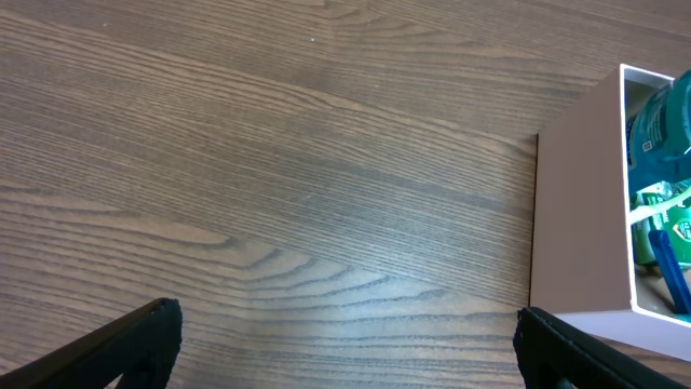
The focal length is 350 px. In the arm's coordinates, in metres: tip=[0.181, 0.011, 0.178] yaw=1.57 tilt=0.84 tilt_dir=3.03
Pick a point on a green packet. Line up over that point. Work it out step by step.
Green packet: at (673, 220)
Going straight down, the gripper lands at: (315, 327)
Offset right in the image: about 0.306 m
Offset up in the image: about 0.087 m
Image right, in the arm's axes = (cos(yaw), sin(yaw)) = (cos(1.57), sin(1.57)) = (0.001, 1.000)
Image up, in the arm's axes = (-sin(yaw), cos(yaw)) = (-1.000, 0.001)
Move = offset right * image right + offset up * image up = 0.306 * (0.001, 1.000) + 0.087 * (-1.000, 0.001) = (-0.087, 0.306) m
New position = tip + move = (0.181, 0.011) + (-0.087, 0.306) = (0.094, 0.317) m
Distance to move = sqrt((-0.087)^2 + 0.306^2) = 0.318 m
Lined up to begin with (within 0.02 m)? 0.318 >= 0.02, so no
